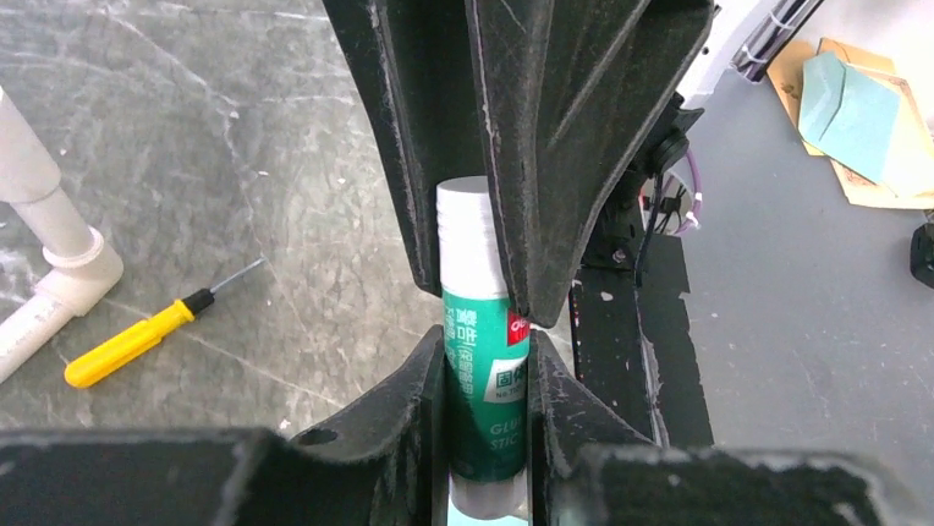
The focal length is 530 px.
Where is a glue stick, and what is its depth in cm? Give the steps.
Location: (487, 332)
Edges: (445, 349), (528, 345)
Size in pixels = √((528 − 445)² + (349 − 345)²) = 83 px
Actual size ≈ 1.8 cm
Distance = focal length × actual size ÷ size in pixels = 530 × 1.8 ÷ 83 = 11.5 cm
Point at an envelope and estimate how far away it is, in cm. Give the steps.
Location: (847, 105)
Edges: (804, 87), (890, 141)
Size in pixels = √((890 − 804)² + (141 − 87)²) = 102 px
Actual size ≈ 14.3 cm
Distance = focal length × actual size ÷ size in pixels = 530 × 14.3 ÷ 102 = 74.3 cm
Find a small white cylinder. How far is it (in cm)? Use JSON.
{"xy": [40, 316], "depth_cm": 34.4}
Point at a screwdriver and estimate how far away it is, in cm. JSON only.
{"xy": [113, 354], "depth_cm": 35.4}
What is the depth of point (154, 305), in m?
0.392
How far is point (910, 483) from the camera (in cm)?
47.6
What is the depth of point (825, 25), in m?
0.880
